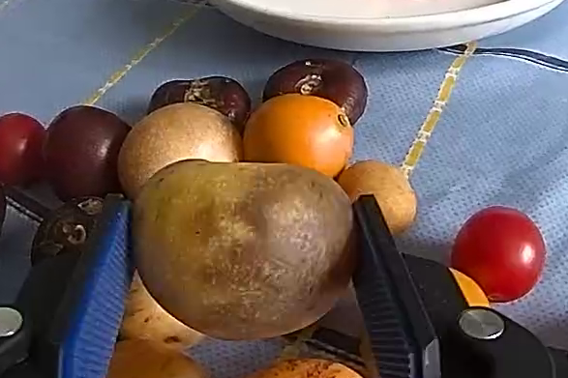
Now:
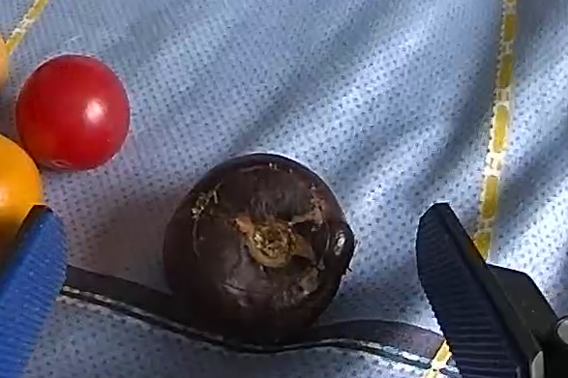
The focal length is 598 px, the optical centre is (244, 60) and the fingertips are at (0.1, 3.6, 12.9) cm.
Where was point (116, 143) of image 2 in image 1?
[535, 280]
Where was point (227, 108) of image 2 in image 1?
out of view
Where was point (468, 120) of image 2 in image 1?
out of view
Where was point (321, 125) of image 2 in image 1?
out of view
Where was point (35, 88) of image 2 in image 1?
[474, 233]
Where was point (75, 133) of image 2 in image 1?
[514, 272]
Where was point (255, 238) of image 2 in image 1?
out of view
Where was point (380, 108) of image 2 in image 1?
out of view
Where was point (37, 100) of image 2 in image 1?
[477, 242]
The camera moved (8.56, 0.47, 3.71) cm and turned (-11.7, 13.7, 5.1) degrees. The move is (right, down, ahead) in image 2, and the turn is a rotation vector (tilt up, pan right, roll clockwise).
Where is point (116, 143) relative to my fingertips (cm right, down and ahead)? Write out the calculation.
Match in image 1: (535, 280)
Lens distortion: too large to triangulate
Estimated depth ≈ 14.9 cm
Right of the camera = (x - centre x) · depth / focal length = (116 - 244) · 14.9 / 598 = -3.2 cm
Down from the camera = (y - centre y) · depth / focal length = (143 - 60) · 14.9 / 598 = 2.1 cm
From the fingertips = (right, down, depth) - fingertips = (-3.2, 2.1, 14.9) - (0.1, 3.6, 12.9) = (-3.3, -1.5, 2.0) cm
If I closed now, would that point be between the fingertips? no
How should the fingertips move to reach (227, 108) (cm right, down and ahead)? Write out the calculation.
Match in image 1: out of view, so can't triangulate
Estimated depth ≈ 16.8 cm
Right of the camera = (x - centre x) · depth / focal length = (227 - 244) · 16.8 / 598 = -0.5 cm
Down from the camera = (y - centre y) · depth / focal length = (108 - 60) · 16.8 / 598 = 1.3 cm
From the fingertips = (right, down, depth) - fingertips = (-0.5, 1.3, 16.8) - (0.1, 3.6, 12.9) = (-0.6, -2.3, 3.9) cm
If I closed now, would that point be between the fingertips? no
